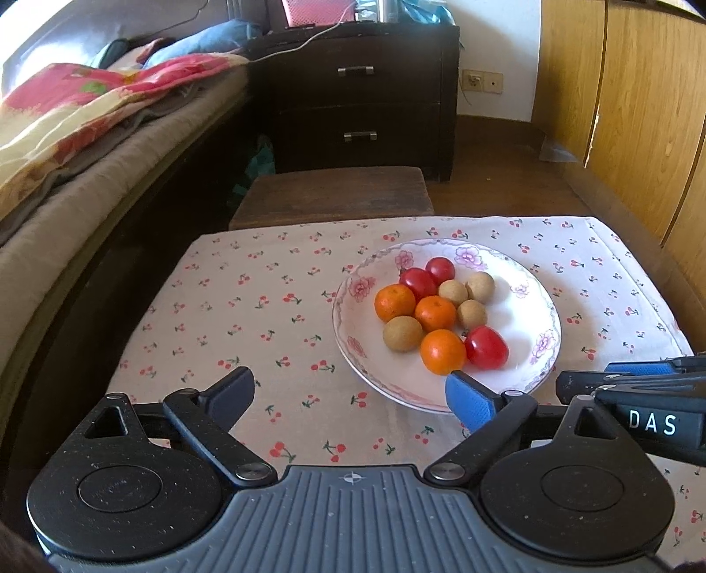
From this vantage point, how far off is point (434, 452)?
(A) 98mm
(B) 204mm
B
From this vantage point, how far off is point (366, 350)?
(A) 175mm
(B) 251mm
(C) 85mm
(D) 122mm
B
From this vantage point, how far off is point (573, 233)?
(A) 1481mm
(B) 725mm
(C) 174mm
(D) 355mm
D
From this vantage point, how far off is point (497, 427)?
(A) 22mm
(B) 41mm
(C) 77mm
C
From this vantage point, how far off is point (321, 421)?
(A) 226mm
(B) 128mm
A
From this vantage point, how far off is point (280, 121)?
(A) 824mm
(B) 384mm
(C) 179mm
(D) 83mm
A
